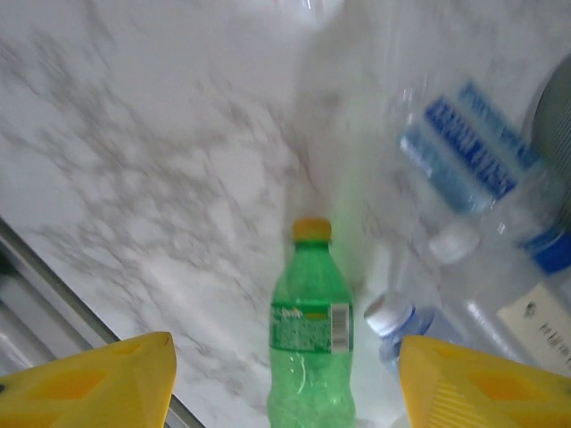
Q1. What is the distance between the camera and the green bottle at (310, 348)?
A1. about 22.5cm

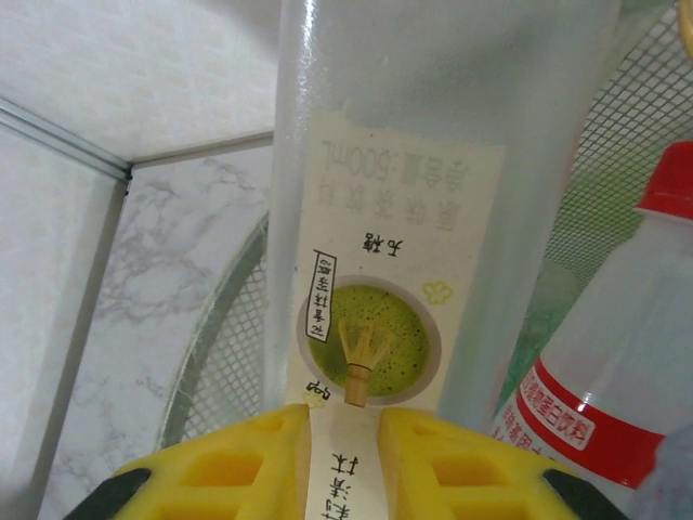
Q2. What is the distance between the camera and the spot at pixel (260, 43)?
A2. about 41.1cm

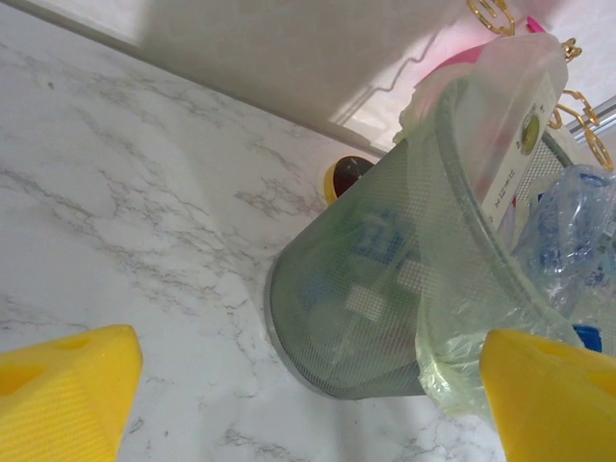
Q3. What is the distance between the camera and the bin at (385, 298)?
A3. about 28.7cm

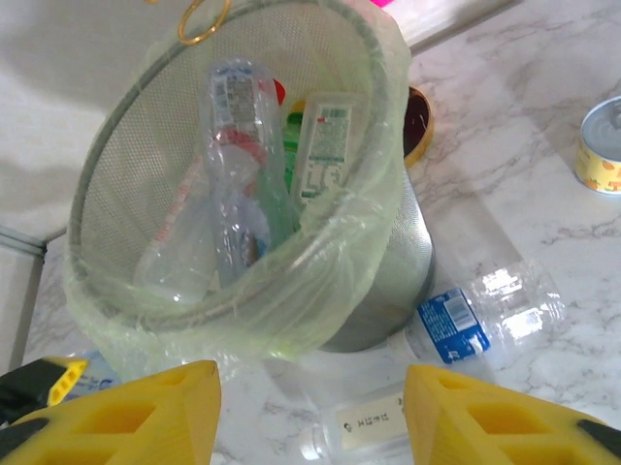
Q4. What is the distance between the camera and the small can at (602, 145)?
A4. about 35.0cm

